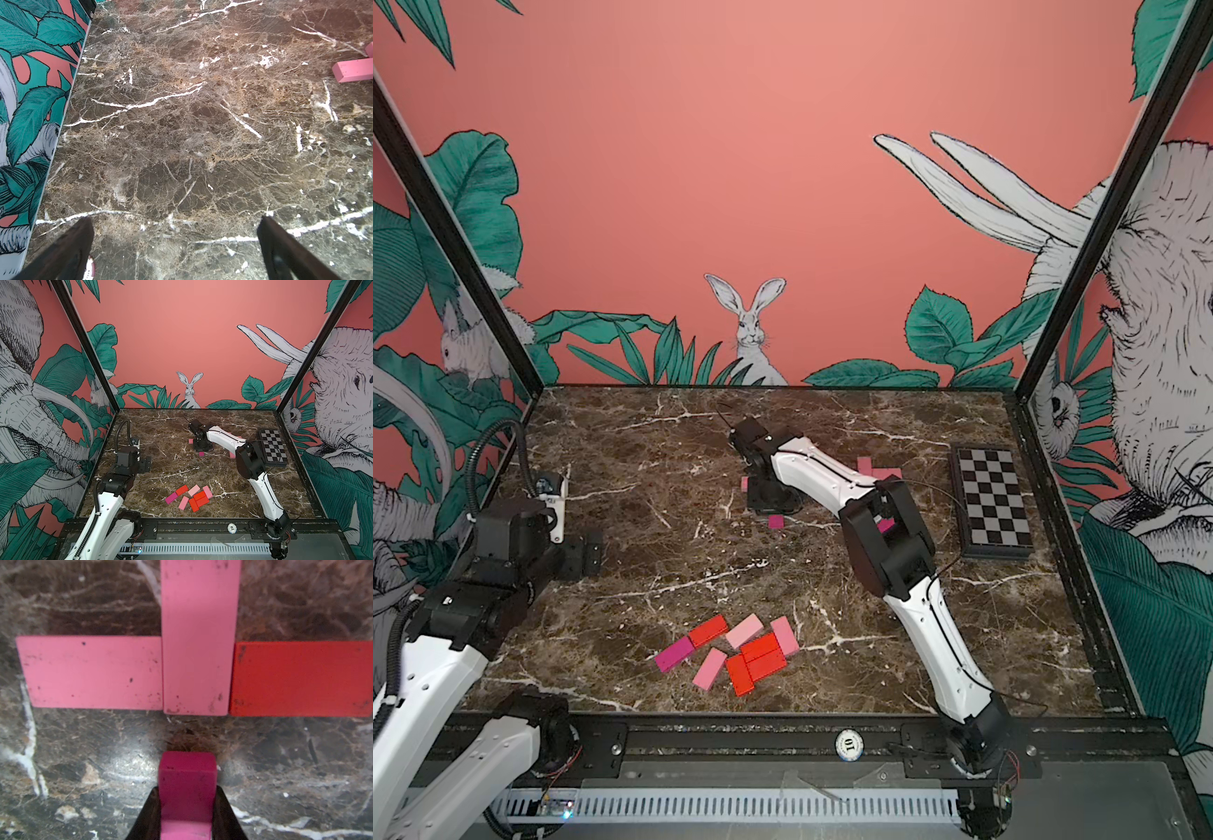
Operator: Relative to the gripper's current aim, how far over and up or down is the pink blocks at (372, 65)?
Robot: right 0.311 meters and up 0.044 meters
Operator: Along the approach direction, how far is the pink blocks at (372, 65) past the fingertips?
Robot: 0.222 meters
